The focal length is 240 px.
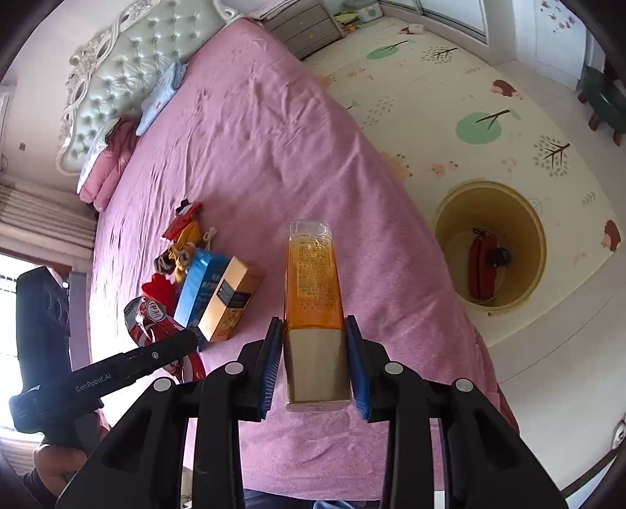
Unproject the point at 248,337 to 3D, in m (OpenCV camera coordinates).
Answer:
(-0.087, 0.103, 0.315)

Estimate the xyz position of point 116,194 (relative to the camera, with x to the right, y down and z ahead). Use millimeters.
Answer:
(-1333, -470, 1191)

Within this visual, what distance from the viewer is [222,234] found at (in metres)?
0.393

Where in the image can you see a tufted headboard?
[129, 59]

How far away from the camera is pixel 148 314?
164 mm

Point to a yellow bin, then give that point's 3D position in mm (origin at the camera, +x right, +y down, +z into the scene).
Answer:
(489, 243), at (534, -59, 575)

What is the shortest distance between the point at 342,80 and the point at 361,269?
1240 mm

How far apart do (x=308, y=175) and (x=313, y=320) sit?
26.5 centimetres

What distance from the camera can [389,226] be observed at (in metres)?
0.256

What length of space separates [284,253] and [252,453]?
30.8 centimetres

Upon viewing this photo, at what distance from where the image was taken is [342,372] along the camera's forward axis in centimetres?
9.5

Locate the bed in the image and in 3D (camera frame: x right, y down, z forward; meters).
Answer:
(254, 137), at (-0.110, -0.243, 0.412)

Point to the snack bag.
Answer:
(151, 321)

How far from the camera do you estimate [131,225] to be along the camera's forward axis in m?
0.750

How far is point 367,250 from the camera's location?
263 mm

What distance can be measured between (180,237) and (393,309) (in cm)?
34.1

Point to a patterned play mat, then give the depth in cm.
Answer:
[450, 98], 71.0 cm

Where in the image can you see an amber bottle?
(313,282)

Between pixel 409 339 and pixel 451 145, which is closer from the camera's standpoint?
pixel 409 339

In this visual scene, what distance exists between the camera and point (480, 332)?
573mm

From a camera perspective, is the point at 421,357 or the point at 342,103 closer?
the point at 421,357

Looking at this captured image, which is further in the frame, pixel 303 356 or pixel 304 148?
pixel 304 148

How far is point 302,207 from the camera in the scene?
0.318 metres
